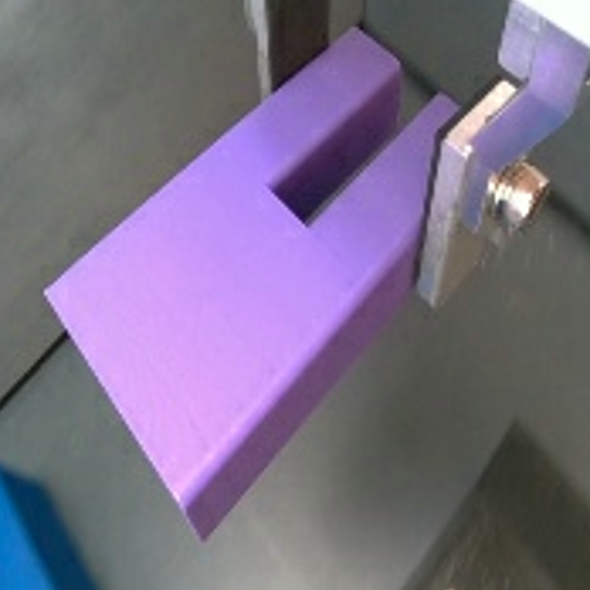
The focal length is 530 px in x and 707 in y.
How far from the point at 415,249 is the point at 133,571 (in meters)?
0.26

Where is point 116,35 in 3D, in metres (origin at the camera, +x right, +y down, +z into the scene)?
(-0.121, -0.133, 0.369)

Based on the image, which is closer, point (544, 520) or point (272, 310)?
point (272, 310)

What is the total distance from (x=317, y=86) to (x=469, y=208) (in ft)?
0.20

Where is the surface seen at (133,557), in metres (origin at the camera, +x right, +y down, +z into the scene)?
(-0.097, 0.119, 0.326)

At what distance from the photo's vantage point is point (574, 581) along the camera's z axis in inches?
10.16

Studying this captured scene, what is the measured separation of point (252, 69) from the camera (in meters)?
0.41

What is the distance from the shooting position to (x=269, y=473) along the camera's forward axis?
0.33 metres

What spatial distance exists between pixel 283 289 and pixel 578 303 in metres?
0.27

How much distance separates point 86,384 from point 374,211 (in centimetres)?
29.9

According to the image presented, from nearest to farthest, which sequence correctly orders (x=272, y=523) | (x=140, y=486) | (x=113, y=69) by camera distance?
(x=272, y=523) < (x=140, y=486) < (x=113, y=69)

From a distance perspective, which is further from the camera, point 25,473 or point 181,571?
point 25,473

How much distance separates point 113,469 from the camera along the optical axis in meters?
0.35

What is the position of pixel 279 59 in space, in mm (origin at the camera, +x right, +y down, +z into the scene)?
(-4, -51, 154)

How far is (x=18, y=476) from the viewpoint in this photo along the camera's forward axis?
331mm

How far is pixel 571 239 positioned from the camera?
338 millimetres

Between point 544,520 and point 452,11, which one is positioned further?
point 452,11

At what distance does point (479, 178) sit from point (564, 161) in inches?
10.57

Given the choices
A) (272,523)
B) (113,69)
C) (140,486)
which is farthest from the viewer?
(113,69)

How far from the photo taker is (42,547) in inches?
11.72

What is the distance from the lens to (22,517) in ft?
0.99

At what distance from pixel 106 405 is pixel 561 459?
0.948 ft

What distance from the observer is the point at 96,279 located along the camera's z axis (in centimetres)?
12.7
